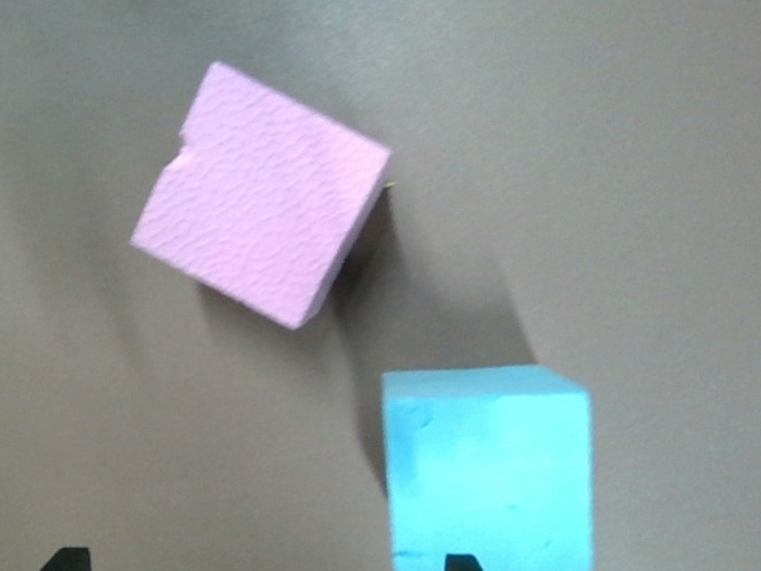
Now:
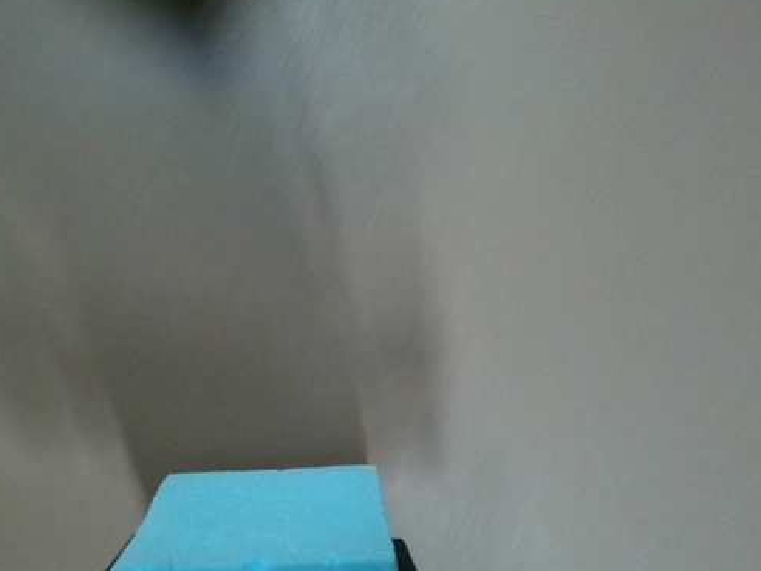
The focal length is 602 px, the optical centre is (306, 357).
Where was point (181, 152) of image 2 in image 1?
[318, 442]
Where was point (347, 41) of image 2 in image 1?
[428, 363]
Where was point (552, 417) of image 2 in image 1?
out of view
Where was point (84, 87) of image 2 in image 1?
[248, 403]
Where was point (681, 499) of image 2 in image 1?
out of view
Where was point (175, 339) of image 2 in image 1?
[322, 565]
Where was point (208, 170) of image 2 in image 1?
[337, 453]
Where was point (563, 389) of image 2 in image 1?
out of view
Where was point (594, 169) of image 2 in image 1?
[613, 437]
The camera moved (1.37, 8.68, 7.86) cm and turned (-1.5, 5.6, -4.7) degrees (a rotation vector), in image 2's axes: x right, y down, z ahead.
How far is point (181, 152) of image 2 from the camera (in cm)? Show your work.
Same point in image 1: (318, 442)
Lens distortion: small
Corrected for the turn = (318, 442) rotated by (1.5, -5.6, 4.7) degrees = (253, 425)
Shift in y = 425 - 152 = 273 px
Pixels from centre = 425 - 357 = 68 px
Depth = (focal length * move down - pixels from centre * move ahead) / shift = (602 * 8.68 - 68 * 7.86) / 273 = (5225.36 - 534.48) / 273 = 4690.88 / 273 = 17.2 cm
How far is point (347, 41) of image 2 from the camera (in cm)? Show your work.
Same point in image 1: (428, 363)
Lens distortion: small
Corrected for the turn = (428, 363) rotated by (1.5, -5.6, 4.7) degrees = (368, 355)
Shift in y = 355 - 41 = 314 px
Pixels from centre = 355 - 357 = -2 px
Depth = (focal length * move down - pixels from centre * move ahead) / shift = (602 * 8.68 - (-2) * 7.86) / 314 = (5225.36 - (-15.72)) / 314 = 5241.08 / 314 = 16.7 cm
